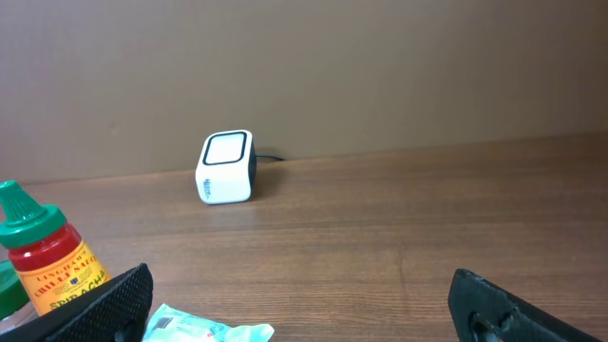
the bottle near (58, 266) lateral side relative to the gripper	Left.
the green cap near (34, 219) forward offset from the jaw tips along the approach axis	11.8 centimeters.
the green cap near (34, 219) L/R of the gripper	Left.
end effector to the bottle near (58, 266) axial	10.9 centimeters.
